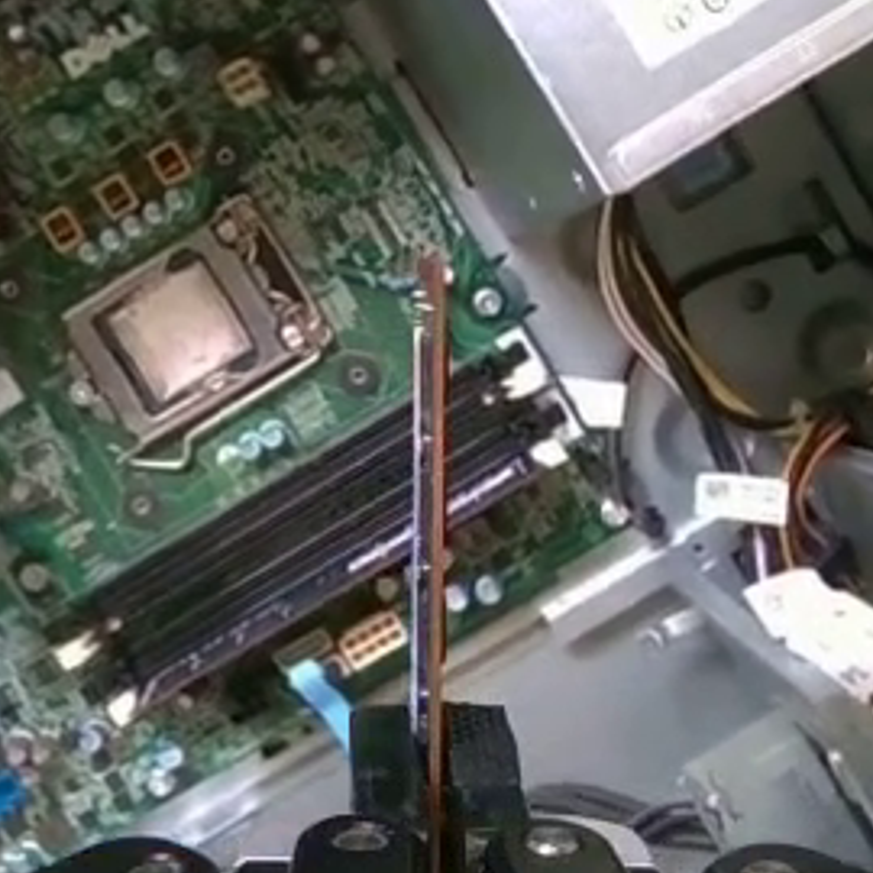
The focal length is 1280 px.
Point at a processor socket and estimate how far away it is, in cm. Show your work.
Location: (205, 324)
Edge pixels: (102, 391), (292, 268)
Span in the image = sqrt((292 - 102)^2 + (391 - 268)^2) = 226 px
True span: about 6.6 cm
Distance = focal length * true span / span in the image = 1280 * 6.6 / 226 = 37.4 cm
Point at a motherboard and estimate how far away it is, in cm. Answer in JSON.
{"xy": [4, 347], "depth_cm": 38.0}
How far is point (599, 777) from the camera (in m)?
0.400
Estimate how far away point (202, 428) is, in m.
0.377
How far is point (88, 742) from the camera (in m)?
0.378
